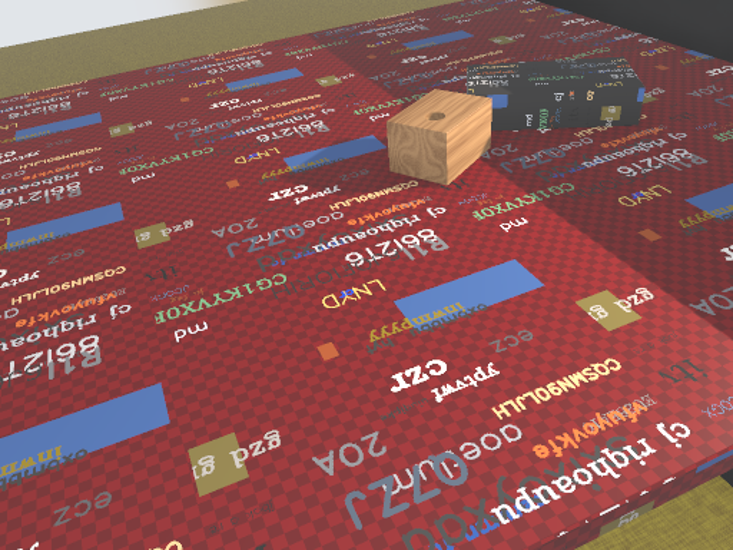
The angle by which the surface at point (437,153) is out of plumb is 0 degrees.
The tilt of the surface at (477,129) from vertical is 0 degrees.
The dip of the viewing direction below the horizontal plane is 37 degrees.
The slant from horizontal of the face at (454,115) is 1 degree.
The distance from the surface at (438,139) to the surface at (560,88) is 20.9 centimetres.
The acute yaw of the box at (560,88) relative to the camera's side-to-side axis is 6 degrees.
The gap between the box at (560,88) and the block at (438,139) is 2.8 centimetres.
